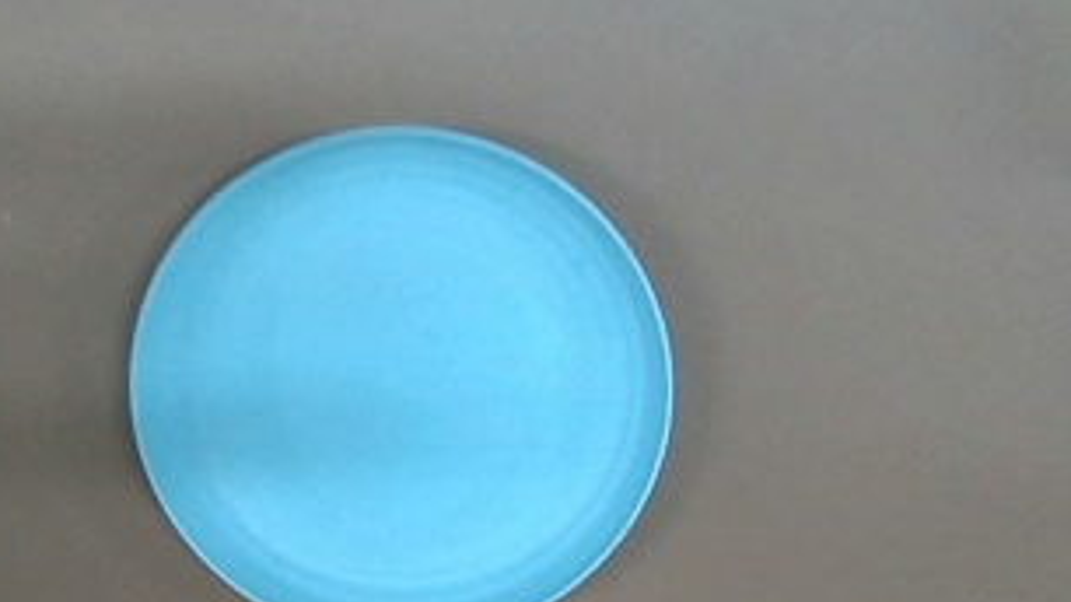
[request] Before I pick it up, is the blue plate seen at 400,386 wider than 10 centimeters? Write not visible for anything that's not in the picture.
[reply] Yes
